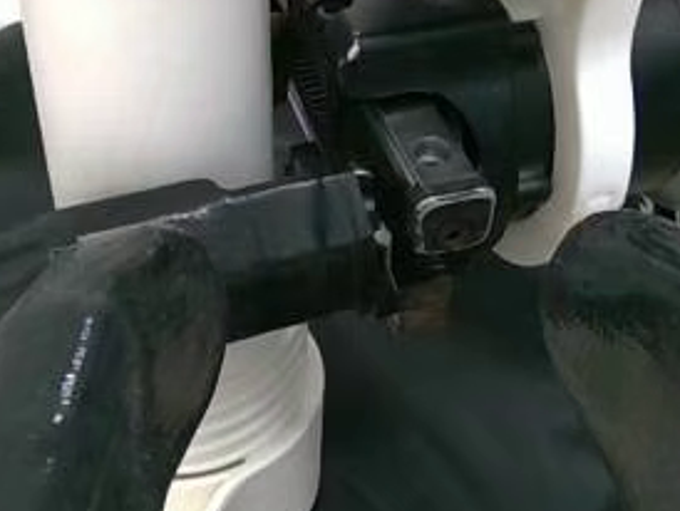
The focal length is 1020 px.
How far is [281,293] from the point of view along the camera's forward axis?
0.484 ft

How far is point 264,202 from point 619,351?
0.235 feet

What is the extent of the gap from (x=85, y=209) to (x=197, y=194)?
17 millimetres

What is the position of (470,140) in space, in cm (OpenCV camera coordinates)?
(2.1, -1.9, 16.3)

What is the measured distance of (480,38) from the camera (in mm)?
158

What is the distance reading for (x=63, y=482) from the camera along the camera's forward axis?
62 mm

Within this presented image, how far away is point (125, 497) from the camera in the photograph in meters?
0.068

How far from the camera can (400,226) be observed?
0.495ft

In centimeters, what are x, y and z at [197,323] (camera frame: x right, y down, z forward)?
(-1.3, 0.6, 9.1)

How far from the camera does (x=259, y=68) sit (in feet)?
0.531

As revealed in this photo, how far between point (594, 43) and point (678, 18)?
0.107 feet

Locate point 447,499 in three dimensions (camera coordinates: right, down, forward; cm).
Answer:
(2.4, 5.3, 22.8)

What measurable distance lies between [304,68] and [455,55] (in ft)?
0.095

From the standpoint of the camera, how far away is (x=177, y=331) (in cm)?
8.5

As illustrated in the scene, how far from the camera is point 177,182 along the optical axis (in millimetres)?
151

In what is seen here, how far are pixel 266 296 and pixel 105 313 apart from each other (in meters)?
0.072

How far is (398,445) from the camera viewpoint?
0.782 ft

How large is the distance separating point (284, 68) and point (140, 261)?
10.5 centimetres
